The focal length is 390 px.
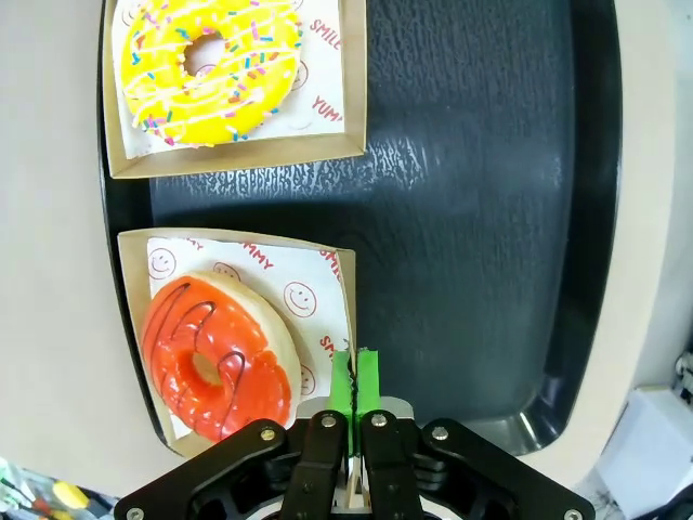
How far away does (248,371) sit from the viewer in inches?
5.91

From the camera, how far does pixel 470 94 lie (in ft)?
0.63

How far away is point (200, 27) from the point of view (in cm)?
14.9

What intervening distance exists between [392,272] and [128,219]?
0.15 m

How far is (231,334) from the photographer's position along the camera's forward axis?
0.15 m

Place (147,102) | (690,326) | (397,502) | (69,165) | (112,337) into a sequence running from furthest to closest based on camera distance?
(690,326)
(112,337)
(69,165)
(147,102)
(397,502)

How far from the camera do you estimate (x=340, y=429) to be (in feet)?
0.32

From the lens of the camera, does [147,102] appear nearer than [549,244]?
Yes

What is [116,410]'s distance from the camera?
0.26 m

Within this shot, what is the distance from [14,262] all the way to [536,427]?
0.41 metres

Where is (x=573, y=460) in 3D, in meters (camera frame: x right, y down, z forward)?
(0.198, 0.172, 0.283)

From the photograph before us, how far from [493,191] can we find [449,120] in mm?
46

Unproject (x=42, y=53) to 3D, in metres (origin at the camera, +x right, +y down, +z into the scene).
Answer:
(-0.205, -0.143, 0.172)

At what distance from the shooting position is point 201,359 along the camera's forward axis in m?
0.16

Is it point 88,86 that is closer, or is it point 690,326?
point 88,86

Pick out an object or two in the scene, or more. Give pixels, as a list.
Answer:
- yellow-iced sprinkled donut (207, 68)

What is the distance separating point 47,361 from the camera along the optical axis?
0.24 meters

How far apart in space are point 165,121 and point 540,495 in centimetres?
19.3
